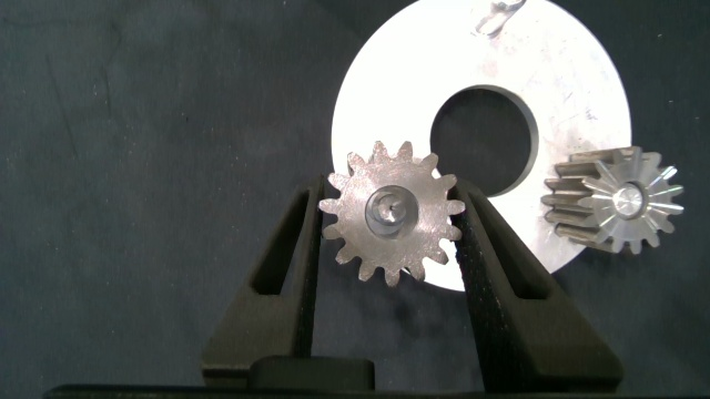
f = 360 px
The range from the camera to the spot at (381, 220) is 107 millimeters.
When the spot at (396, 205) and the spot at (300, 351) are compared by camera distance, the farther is the spot at (396, 205).
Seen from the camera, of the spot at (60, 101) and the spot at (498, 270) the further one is the spot at (60, 101).
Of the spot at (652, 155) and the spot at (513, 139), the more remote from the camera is the spot at (513, 139).
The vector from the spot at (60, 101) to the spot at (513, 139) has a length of 211 millimeters.
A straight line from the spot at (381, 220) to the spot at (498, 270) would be 36 millimeters long.
